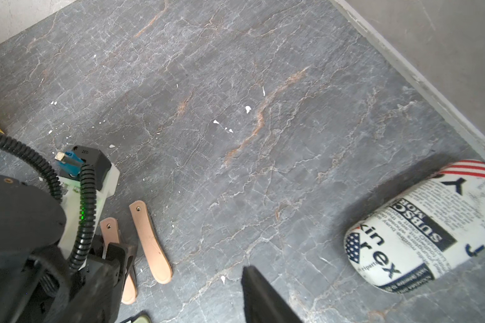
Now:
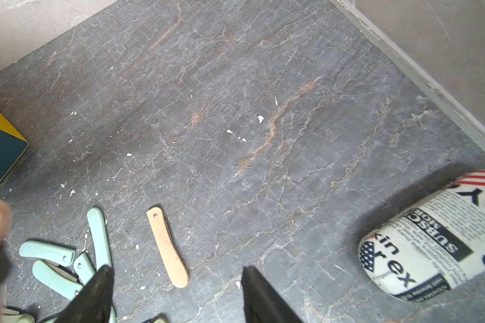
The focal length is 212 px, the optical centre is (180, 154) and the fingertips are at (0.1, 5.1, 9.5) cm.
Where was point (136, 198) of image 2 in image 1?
[118, 192]
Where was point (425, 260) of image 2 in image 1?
[410, 250]
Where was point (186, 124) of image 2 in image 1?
[171, 114]
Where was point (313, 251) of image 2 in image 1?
[299, 243]
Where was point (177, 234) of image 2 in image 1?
[160, 229]
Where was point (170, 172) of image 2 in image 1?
[155, 165]
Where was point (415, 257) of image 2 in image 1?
[400, 247]
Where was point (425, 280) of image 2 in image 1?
[409, 271]
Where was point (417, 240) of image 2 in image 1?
[402, 230]
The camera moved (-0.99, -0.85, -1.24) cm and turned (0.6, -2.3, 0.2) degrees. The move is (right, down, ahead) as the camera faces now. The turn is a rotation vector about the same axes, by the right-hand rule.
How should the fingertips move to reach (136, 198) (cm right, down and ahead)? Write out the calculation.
Match in image 1: (118, 192)
Lens distortion: small
Corrected for the turn = (118, 192) rotated by (-0.6, 2.3, -0.2) degrees = (127, 194)
Disparity in x = 127 − 136 = -9 px, too small to triangulate
Depth ≈ 31.7 cm
Right of the camera ≈ -6.5 cm
Down from the camera ≈ 6.2 cm
From the fingertips = (right, down, depth) − fingertips = (-6.5, 6.2, 31.7) − (0.1, 5.1, 9.5) = (-6.6, 1.1, 22.2) cm
Between the fingers? no
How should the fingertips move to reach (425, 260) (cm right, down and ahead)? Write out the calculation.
Match in image 1: (410, 250)
Lens distortion: small
Corrected for the turn = (410, 250) rotated by (-0.6, 2.3, -0.2) degrees = (431, 256)
Disparity in x = 431 − 425 = 6 px, too small to triangulate
Depth ≈ 19.6 cm
Right of the camera ≈ 22.8 cm
Down from the camera ≈ 9.2 cm
From the fingertips = (right, down, depth) − fingertips = (22.8, 9.2, 19.6) − (0.1, 5.1, 9.5) = (22.7, 4.1, 10.1) cm
Between the fingers? no
